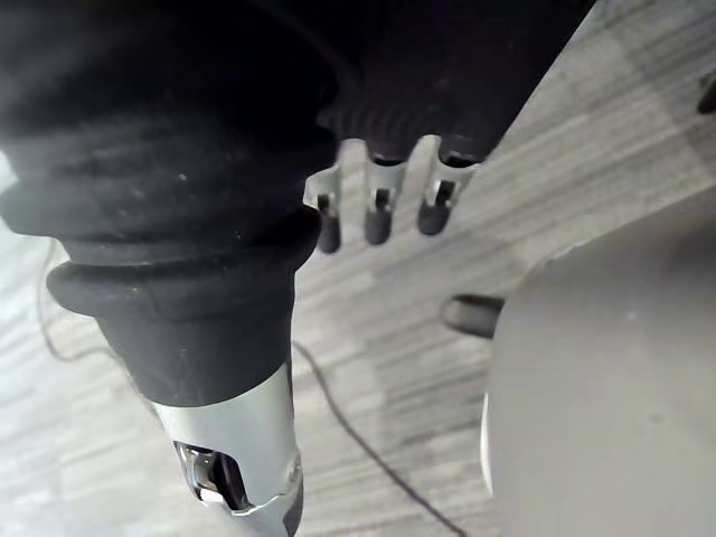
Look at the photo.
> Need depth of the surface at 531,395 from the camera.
15.8 cm
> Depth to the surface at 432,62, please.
6.0 cm
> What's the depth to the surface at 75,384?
96.2 cm
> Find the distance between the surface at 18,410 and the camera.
106.6 cm
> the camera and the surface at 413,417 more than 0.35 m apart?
Yep
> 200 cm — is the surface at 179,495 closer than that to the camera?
Yep
